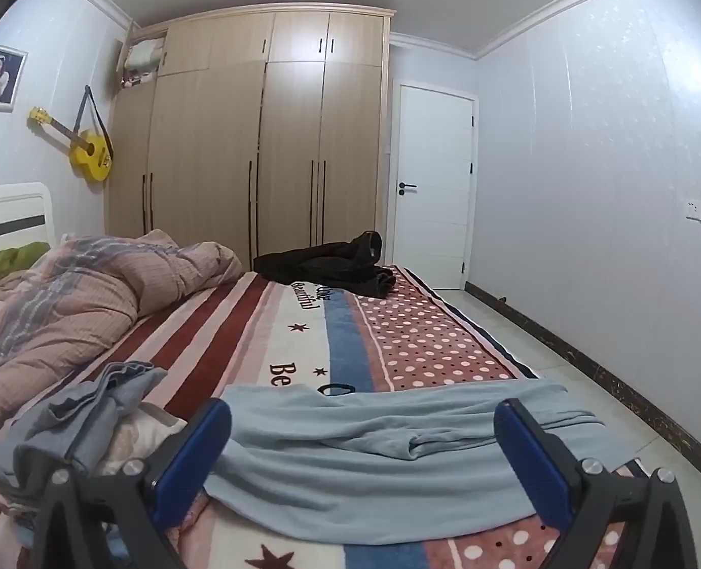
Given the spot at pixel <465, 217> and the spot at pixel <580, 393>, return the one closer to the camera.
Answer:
The spot at pixel <580, 393>
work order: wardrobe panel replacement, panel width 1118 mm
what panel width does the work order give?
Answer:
the work order gives a panel width of 1118 mm.
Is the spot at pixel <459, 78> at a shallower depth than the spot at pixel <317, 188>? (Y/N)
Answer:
N
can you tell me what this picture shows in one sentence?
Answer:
a bedroom seen from a two-jawed gripper over a bed, with clothes laid on a colorful cover and a tall wardrobe behind it.
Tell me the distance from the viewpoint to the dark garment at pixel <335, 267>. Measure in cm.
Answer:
113.9 cm
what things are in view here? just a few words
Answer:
bed, clothes, blanket, wardrobe, door, yellow guitar
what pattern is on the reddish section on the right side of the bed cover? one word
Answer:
dots
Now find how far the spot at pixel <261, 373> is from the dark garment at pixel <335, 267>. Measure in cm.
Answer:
62.6 cm
